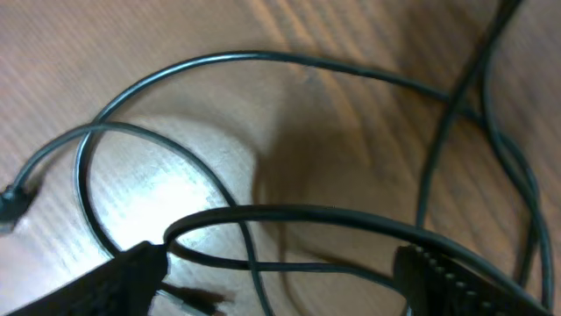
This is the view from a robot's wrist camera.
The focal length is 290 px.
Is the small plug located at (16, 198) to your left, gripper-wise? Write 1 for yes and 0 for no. 1
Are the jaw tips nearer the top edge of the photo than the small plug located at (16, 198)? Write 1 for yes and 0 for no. 0
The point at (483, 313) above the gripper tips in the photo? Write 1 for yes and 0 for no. 0
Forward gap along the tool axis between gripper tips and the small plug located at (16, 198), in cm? 6.3 cm
